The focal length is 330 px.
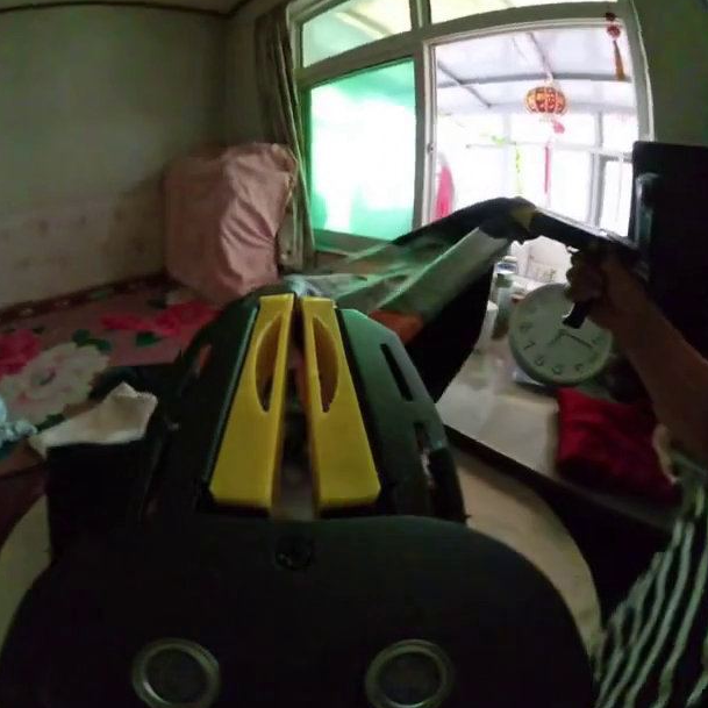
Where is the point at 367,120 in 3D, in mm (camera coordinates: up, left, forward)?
(1259, -121, 1507)

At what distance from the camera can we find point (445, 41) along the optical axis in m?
1.082

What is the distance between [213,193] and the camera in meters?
1.436

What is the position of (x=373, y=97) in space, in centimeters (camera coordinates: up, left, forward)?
(136.2, -16.1, 142.6)

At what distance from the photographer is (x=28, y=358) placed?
0.907 m

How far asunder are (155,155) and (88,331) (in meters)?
1.317

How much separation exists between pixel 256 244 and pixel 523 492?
155.9cm

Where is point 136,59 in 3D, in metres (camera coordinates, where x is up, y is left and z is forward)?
(1.880, 1.352, 1.225)

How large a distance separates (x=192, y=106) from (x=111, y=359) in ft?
6.176

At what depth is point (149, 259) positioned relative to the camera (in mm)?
1884

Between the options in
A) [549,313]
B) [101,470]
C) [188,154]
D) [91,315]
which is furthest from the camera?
[188,154]

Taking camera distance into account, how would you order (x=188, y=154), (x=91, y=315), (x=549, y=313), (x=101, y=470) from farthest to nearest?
(x=188, y=154) → (x=91, y=315) → (x=549, y=313) → (x=101, y=470)

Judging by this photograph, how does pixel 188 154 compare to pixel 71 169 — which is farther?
pixel 188 154

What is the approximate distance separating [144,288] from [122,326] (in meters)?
0.585

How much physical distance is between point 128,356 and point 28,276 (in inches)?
46.32

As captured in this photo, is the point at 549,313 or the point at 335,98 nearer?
the point at 549,313

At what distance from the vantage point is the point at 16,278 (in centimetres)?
122.8

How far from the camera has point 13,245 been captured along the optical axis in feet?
3.770

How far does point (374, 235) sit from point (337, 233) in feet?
0.815

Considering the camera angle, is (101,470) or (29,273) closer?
(101,470)

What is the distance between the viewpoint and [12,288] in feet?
4.012

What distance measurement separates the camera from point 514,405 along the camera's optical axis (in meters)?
0.905

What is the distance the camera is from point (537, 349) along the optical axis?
3.196 feet
